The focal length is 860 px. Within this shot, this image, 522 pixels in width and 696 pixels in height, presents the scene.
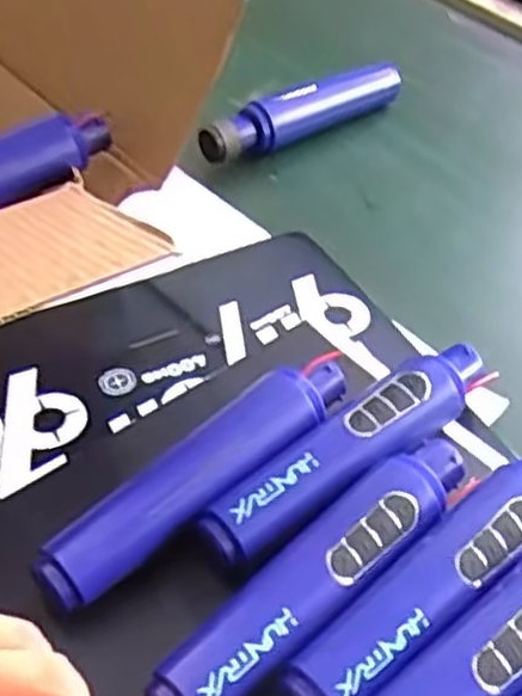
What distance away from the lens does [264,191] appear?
0.64 m

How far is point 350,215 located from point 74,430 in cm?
27.4

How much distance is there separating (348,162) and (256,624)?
0.42 metres

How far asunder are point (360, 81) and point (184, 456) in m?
0.43

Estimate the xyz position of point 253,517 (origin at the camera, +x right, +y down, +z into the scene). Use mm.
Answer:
(-3, 75, 377)

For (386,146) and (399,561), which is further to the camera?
(386,146)

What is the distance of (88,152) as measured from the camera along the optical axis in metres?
0.56

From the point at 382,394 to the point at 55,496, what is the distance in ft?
0.55

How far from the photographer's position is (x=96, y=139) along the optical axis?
0.55 metres

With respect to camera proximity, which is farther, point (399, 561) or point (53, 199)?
point (53, 199)

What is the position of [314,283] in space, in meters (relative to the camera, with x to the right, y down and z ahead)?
(0.034, -0.040, 0.541)

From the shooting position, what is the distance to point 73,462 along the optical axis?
0.44 meters

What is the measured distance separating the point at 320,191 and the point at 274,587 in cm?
36.1

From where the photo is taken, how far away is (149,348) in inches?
19.71

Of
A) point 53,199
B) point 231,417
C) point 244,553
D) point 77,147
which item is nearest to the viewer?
point 244,553

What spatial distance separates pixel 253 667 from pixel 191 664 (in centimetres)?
2.4

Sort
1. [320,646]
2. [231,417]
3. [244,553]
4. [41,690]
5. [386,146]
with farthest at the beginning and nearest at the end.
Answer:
[386,146] > [231,417] > [244,553] > [320,646] > [41,690]

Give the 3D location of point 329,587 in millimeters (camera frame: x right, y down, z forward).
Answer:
(28, 100, 352)

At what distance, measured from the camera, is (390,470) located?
0.39 meters

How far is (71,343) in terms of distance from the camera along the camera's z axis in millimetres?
517

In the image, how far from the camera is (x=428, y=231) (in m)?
0.63

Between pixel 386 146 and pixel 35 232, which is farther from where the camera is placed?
pixel 386 146

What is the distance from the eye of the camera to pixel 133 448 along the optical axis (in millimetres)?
445
